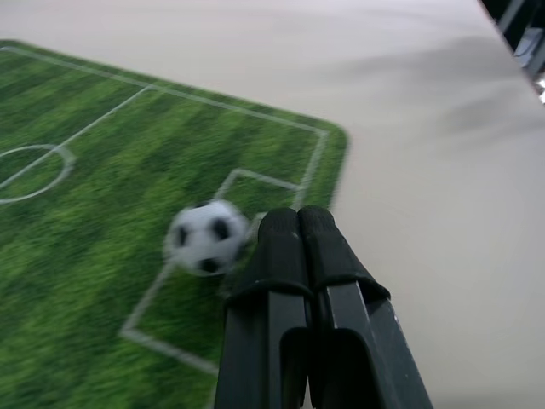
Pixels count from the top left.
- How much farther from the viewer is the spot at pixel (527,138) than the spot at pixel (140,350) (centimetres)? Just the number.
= 11.1
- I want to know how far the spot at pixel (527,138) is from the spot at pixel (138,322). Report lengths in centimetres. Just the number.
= 23.7
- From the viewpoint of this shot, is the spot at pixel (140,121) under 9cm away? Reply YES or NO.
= NO
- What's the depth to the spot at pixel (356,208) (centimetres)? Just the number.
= 14.6
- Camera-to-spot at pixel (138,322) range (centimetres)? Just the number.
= 10.1
